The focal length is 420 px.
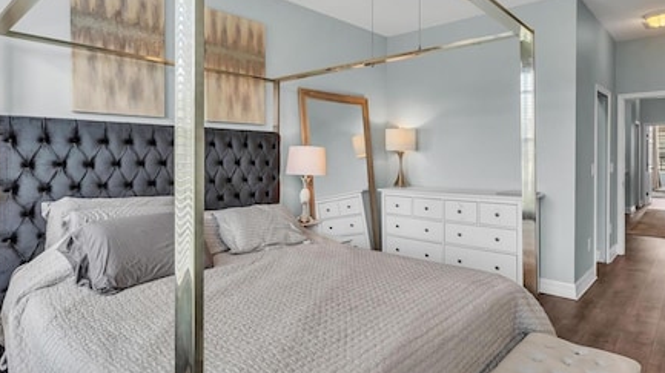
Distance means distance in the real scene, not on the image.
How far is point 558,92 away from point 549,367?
9.48ft

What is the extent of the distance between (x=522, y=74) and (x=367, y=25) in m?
2.59

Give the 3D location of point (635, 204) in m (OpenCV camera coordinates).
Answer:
(6.31, 0.37, 8.84)

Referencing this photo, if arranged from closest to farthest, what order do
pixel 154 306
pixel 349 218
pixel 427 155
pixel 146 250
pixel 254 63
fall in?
pixel 154 306, pixel 146 250, pixel 254 63, pixel 349 218, pixel 427 155

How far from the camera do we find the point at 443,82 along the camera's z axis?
449cm

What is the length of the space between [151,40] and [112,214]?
4.02 feet

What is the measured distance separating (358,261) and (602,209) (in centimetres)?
377

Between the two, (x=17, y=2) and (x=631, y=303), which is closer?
(x=17, y=2)

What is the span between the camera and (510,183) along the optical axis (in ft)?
13.4

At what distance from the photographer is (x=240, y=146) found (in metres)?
3.11

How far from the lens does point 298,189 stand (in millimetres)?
3592

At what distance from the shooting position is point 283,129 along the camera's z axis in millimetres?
3524

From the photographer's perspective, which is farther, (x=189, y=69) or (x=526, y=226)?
(x=526, y=226)

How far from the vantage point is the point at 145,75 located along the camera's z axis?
2644mm

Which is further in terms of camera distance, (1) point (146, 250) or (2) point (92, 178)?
(2) point (92, 178)

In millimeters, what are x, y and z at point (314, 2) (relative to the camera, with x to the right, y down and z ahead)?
(-169, -1654, 3666)

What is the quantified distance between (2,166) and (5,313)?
0.73 m

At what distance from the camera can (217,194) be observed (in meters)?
2.94

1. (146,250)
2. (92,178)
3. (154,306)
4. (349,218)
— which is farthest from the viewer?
(349,218)

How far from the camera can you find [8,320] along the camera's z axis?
172cm

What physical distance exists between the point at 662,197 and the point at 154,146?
43.4ft

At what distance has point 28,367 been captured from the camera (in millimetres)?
1512

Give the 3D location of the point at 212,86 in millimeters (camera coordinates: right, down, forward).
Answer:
(-886, -739, 3026)
